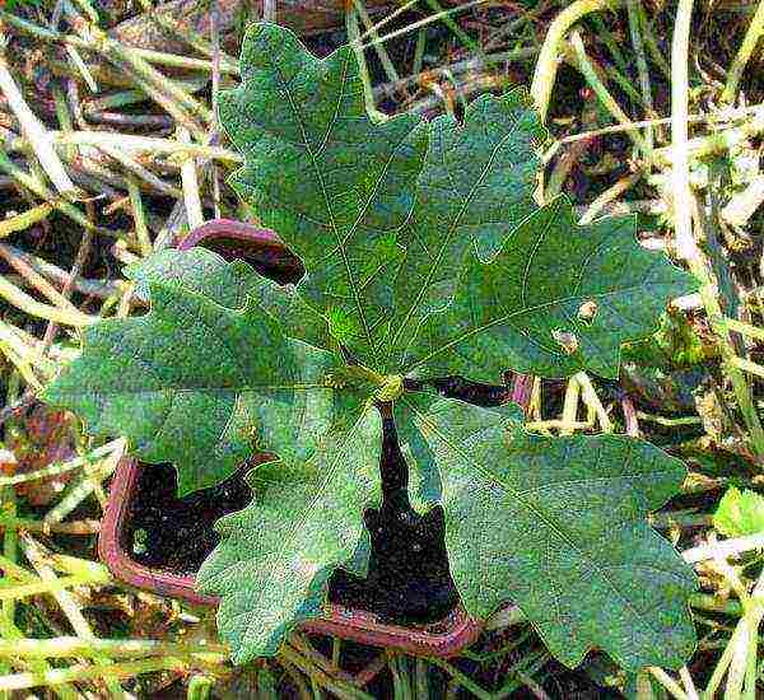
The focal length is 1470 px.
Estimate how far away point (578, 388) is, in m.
0.443
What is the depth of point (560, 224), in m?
0.319
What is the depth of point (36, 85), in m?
0.483
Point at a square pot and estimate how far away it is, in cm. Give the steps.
Pixel: (182, 586)
Endpoints: (178, 246), (324, 631)
Span in the image = √((324 - 178)² + (631 - 246)²) = 412 px
Physical span ≈ 10.8 cm
Distance from the camera = focal length × physical span / span in the image = 1470 × 10.8 / 412 = 38.5 cm
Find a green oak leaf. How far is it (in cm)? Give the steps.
Pixel: (325, 176)
Endpoints: (266, 23), (378, 364)
Span in the image = √((378 - 266)² + (364 - 23)²) = 359 px
Physical span ≈ 8.1 cm
Distance from the camera = focal length × physical span / span in the image = 1470 × 8.1 / 359 = 33.2 cm
